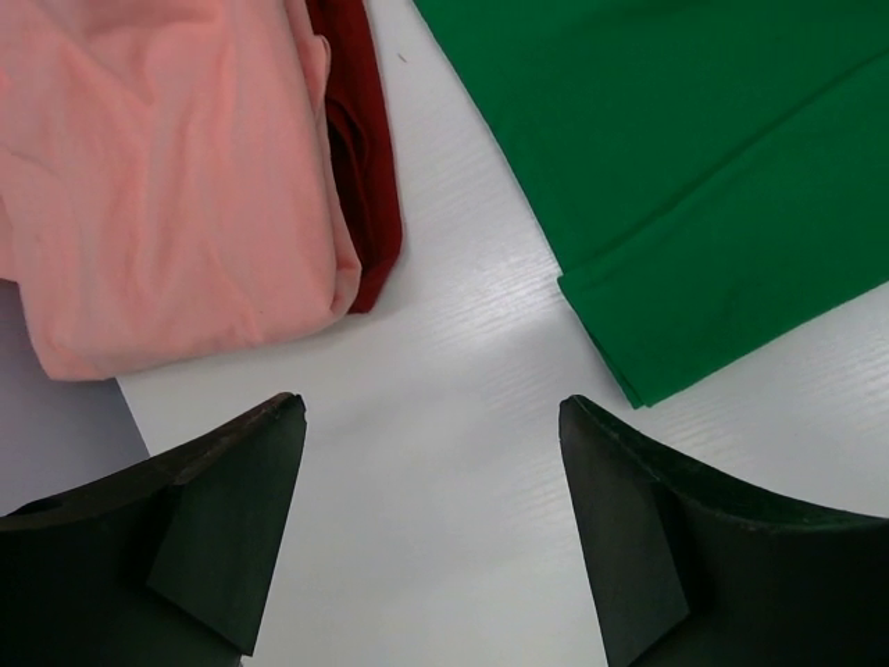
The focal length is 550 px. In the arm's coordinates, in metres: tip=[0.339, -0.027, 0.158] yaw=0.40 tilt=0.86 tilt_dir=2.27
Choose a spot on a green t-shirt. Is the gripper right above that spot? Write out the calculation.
Green t-shirt: at (696, 146)
Going straight down, the gripper lands at: (528, 350)
Offset right in the image ≈ 0.079 m
Offset up in the image ≈ 0.098 m
Image right, in the arm's axes = (cos(yaw), sin(yaw)) = (cos(0.40), sin(0.40)) = (0.921, 0.389)
Image up, in the arm's axes = (-sin(yaw), cos(yaw)) = (-0.389, 0.921)
Move = offset right × image right + offset up × image up = 0.079 × (0.921, 0.389) + 0.098 × (-0.389, 0.921) = (0.035, 0.121) m
Target = tip + move = (0.339, -0.027) + (0.035, 0.121) = (0.374, 0.094) m
Distance to move = √(0.035² + 0.121²) = 0.126 m
Lined up (within 0.02 m)? 0.126 ≥ 0.02, so no
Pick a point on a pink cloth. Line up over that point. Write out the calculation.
Pink cloth: at (174, 229)
Going straight down, the gripper lands at: (528, 350)
Offset right in the image ≈ -0.179 m
Offset up in the image ≈ 0.065 m
Image right, in the arm's axes = (cos(yaw), sin(yaw)) = (cos(0.40), sin(0.40)) = (0.921, 0.389)
Image up, in the arm's axes = (-sin(yaw), cos(yaw)) = (-0.389, 0.921)
Move = offset right × image right + offset up × image up = -0.179 × (0.921, 0.389) + 0.065 × (-0.389, 0.921) = (-0.190, -0.010) m
Target = tip + move = (0.339, -0.027) + (-0.190, -0.010) = (0.149, -0.037) m
Distance to move = √((-0.190)² + (-0.010)²) = 0.190 m
Already lined up (within 0.02 m)? 0.190 ≥ 0.02, so no
